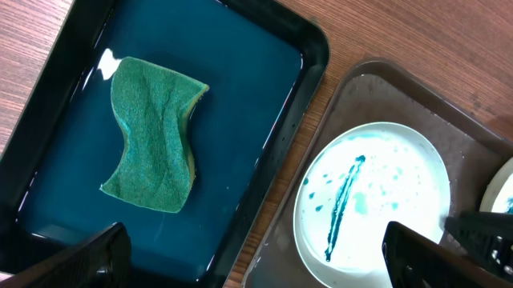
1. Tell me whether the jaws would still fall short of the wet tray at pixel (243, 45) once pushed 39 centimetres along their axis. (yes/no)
No
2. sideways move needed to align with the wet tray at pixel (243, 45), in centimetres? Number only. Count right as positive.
-1.3
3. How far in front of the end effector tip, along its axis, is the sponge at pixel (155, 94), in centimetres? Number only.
12.5
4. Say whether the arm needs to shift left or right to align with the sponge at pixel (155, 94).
left
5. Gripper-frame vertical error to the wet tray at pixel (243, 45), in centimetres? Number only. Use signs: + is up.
4.9
